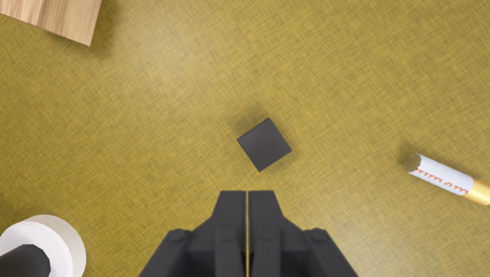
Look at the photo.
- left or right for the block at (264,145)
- Right.
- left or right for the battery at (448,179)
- Right.
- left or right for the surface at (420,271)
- Right.
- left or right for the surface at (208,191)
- Left.
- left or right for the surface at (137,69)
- Left.
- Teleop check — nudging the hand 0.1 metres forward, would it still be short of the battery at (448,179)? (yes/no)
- No.
